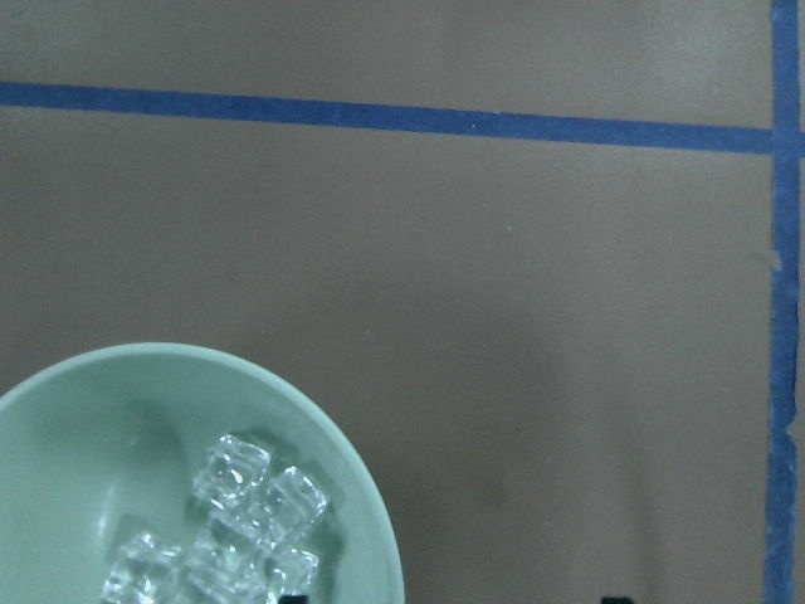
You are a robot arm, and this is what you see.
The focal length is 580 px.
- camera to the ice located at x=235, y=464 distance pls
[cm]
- approx. 19.7 cm
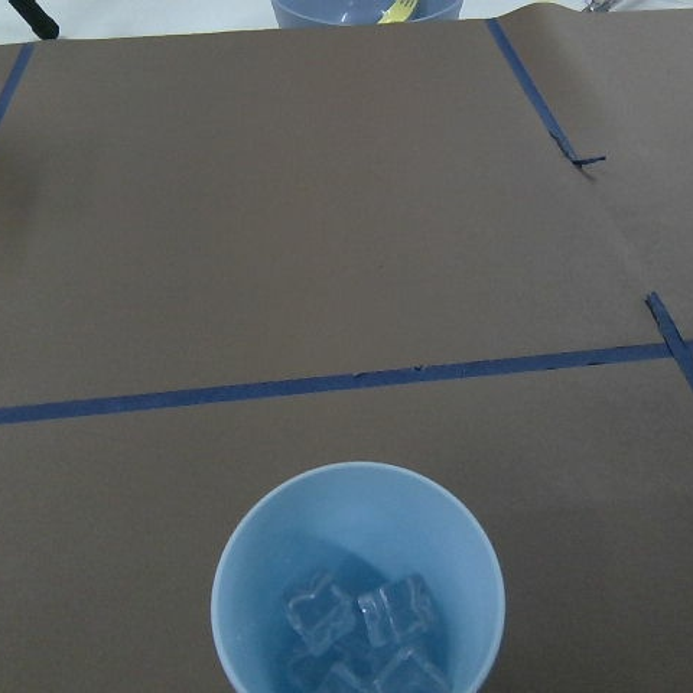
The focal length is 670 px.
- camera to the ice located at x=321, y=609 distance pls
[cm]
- approx. 21.6 cm
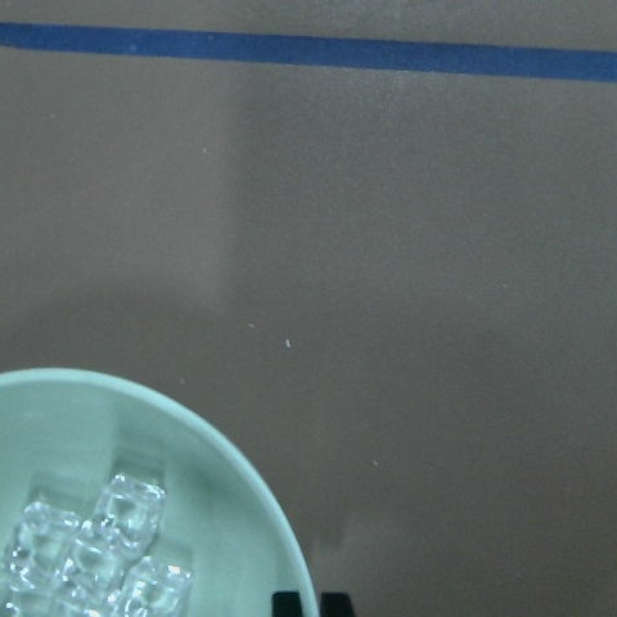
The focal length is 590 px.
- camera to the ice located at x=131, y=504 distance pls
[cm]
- approx. 19.3 cm
